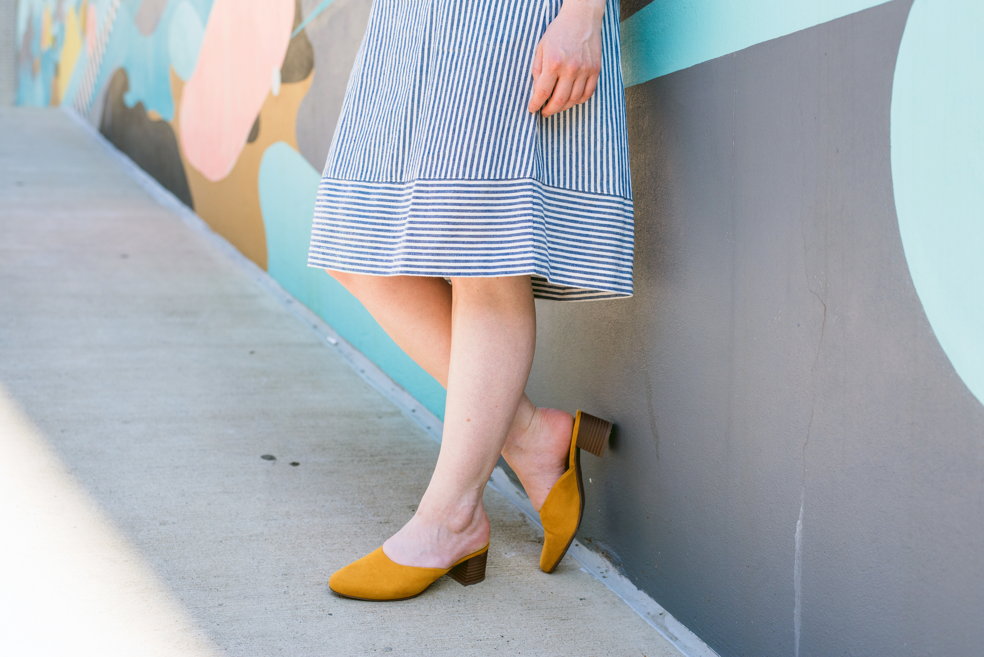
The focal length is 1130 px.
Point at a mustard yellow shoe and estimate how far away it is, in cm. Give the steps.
Position in the image: (570, 491)
Edge pixels: (544, 571), (593, 416)
Size in the image = √((593 − 544)² + (571 − 416)²) = 163 px
Actual size ≈ 23.0 cm
Distance from the camera = focal length × actual size / size in the image = 1130 × 23.0 / 163 = 159.4 cm
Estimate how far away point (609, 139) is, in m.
1.453
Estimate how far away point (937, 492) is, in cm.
114.9
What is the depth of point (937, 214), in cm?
115.0
